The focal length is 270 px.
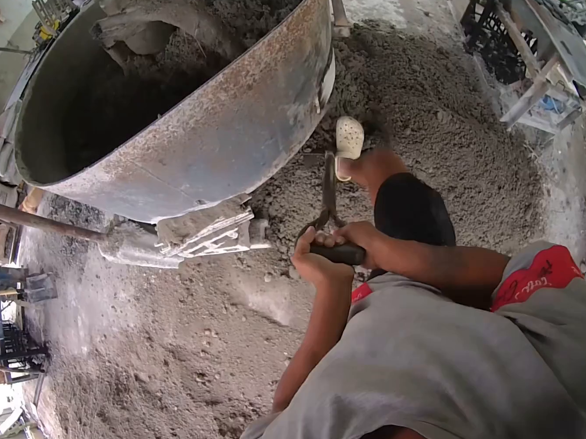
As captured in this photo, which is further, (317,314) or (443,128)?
(443,128)

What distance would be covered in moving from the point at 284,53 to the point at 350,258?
44.1cm

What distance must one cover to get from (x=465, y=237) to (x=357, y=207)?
0.53 meters

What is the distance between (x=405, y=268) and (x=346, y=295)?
10.1 centimetres

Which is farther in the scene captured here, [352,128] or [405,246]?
[352,128]

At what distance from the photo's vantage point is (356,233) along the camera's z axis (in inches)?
17.40

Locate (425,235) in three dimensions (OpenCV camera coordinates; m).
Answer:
(0.268, 0.033, 0.498)

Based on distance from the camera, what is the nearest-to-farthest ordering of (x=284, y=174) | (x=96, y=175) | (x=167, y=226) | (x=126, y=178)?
1. (x=96, y=175)
2. (x=126, y=178)
3. (x=167, y=226)
4. (x=284, y=174)

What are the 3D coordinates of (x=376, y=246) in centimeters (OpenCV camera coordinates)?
(13.3, 4.3, 41.7)

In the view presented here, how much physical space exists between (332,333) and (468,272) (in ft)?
0.75

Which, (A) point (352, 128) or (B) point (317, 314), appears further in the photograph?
(A) point (352, 128)

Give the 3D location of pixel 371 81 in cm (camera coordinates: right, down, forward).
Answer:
(36.8, -64.6, 110.3)

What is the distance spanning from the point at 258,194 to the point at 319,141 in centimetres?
38.4

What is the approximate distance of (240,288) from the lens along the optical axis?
134.6 centimetres

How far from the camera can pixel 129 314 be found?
1.40 m

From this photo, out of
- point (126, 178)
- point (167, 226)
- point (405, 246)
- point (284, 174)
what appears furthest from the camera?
point (284, 174)

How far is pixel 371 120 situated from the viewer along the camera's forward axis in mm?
1108

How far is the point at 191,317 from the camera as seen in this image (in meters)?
1.35

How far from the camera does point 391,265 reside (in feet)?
1.31

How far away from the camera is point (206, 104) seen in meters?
0.46

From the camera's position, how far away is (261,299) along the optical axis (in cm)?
131.2

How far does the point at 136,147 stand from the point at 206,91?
17.6 cm

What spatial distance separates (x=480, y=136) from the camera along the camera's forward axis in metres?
0.94
